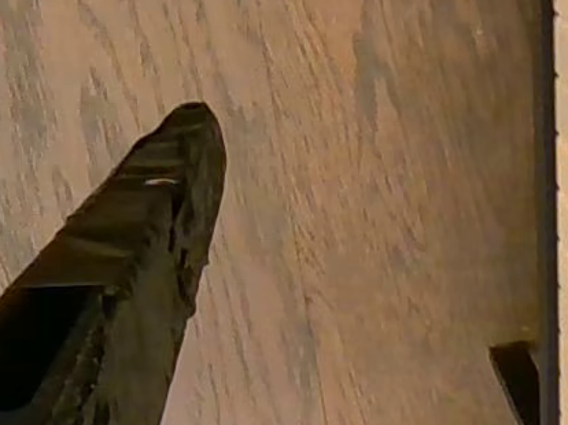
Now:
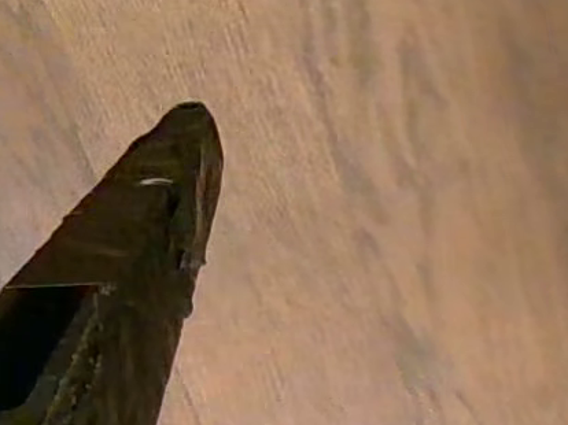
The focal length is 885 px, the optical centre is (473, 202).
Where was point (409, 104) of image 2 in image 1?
[90, 172]
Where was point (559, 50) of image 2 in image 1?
[286, 118]
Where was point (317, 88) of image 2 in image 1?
out of view
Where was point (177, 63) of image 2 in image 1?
out of view
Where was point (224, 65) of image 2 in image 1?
out of view
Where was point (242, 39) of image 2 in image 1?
out of view
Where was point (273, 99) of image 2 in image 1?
out of view
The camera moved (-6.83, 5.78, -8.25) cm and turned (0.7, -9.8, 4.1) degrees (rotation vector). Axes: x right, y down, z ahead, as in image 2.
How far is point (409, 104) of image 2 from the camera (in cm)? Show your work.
Match in image 1: (90, 172)
Lens distortion: small
With the camera's turn undone = (90, 172) rotated by (-0.7, 9.8, -4.1) degrees = (258, 205)
Shift in x = 258 − 409 = -151 px
Pixels from centre = 258 − 473 = -215 px
Depth = (focal length × move right − pixels from centre × move ahead) / shift = (885 × (-6.83) − (-215) × (-8.25)) / (-151) = (-6044.55 − 1773.75) / (-151) = -7818.3 / (-151) = 51.8 cm
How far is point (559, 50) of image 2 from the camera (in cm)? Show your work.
Match in image 1: (286, 118)
Lens distortion: small
With the camera's turn undone = (286, 118) rotated by (-0.7, 9.8, -4.1) degrees = (435, 139)
Shift in x = 435 − 559 = -124 px
Pixels from centre = 435 − 473 = -38 px
Depth = (focal length × move right − pixels from centre × move ahead) / shift = (885 × (-6.83) − (-38) × (-8.25)) / (-124) = (-6044.55 − 313.5) / (-124) = -6358.05 / (-124) = 51.3 cm
